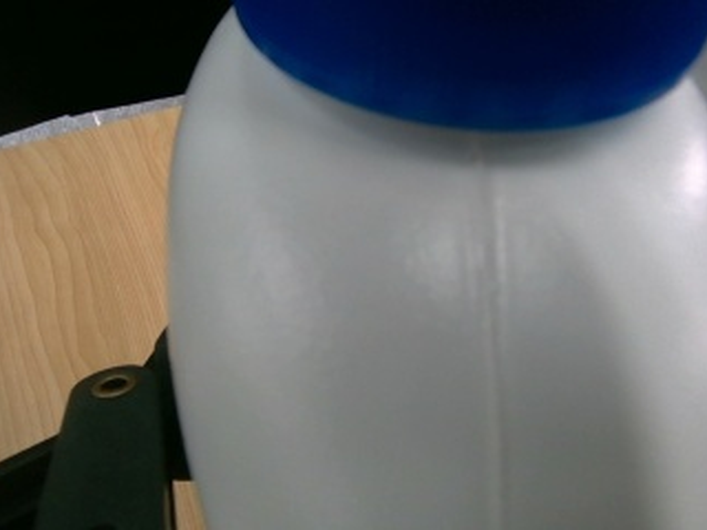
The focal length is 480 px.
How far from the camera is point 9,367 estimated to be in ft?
1.04

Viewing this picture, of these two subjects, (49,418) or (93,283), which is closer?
(49,418)

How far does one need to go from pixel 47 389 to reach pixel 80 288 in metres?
0.08

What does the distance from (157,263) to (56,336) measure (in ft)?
0.29

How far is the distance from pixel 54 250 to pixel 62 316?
6.9 cm

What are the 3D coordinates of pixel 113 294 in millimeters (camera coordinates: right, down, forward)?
(-182, 23, 357)

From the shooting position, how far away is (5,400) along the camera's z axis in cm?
30.3

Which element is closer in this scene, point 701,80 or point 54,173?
point 54,173

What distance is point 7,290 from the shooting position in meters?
0.35

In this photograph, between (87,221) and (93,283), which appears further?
(87,221)

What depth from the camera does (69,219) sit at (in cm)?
40.0

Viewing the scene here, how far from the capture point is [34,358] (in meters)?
0.32

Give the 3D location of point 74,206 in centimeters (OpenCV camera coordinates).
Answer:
(-24.5, -5.1, 41.0)

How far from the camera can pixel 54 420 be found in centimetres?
29.8

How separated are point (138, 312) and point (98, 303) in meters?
0.03

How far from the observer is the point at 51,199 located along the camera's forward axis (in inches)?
16.27

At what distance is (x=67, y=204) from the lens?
0.41 m
